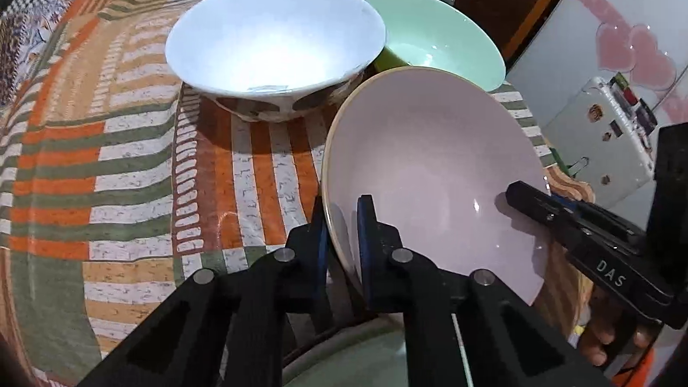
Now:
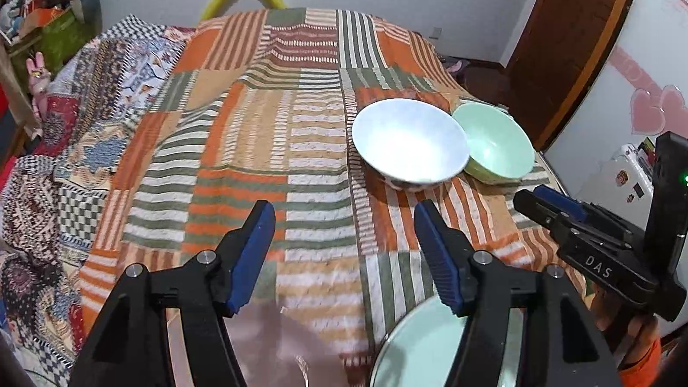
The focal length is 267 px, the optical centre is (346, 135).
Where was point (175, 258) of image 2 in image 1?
out of view
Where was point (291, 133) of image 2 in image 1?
[122, 60]
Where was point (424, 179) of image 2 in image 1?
[273, 87]
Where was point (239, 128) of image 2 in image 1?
[70, 69]
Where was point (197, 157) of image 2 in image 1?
[27, 118]
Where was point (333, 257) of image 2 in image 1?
[141, 256]
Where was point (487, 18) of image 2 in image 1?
out of view
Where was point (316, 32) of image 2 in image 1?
out of view
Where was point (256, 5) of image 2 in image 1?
out of view
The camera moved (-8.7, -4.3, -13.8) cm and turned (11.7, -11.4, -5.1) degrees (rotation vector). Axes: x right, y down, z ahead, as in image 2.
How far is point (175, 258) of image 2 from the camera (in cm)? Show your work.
Same point in image 1: out of view, so can't triangulate
Depth by eye ≈ 21.8 cm
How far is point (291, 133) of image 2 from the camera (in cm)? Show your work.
Same point in image 1: (122, 60)
Lens distortion: too large to triangulate
Depth by eye ≈ 36.0 cm
